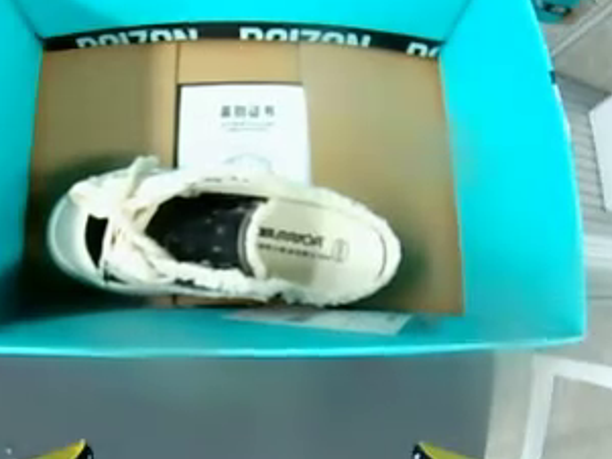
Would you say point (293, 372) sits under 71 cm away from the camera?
yes
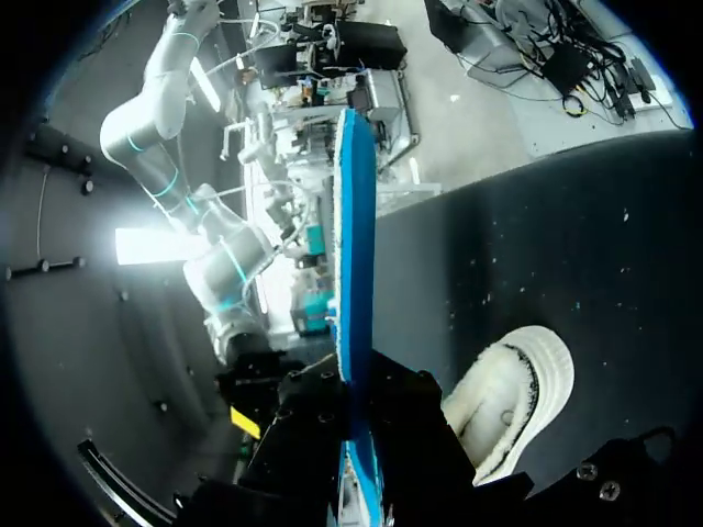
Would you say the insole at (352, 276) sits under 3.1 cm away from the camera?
no
